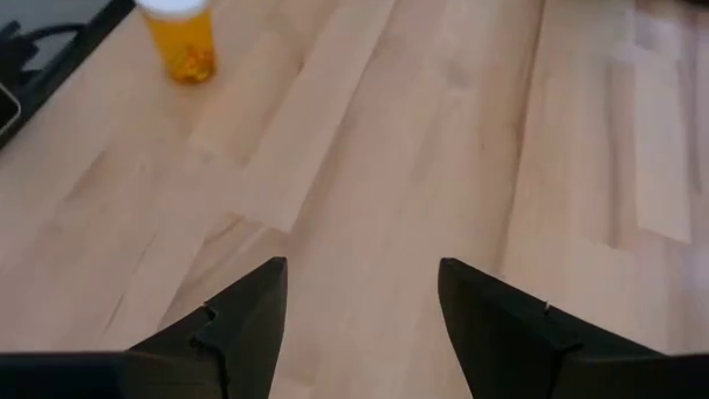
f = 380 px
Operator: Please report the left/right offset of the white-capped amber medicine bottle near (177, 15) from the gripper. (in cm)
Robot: 10.6 centimetres left
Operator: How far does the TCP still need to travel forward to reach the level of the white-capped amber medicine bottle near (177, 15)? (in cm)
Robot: 15.9 centimetres
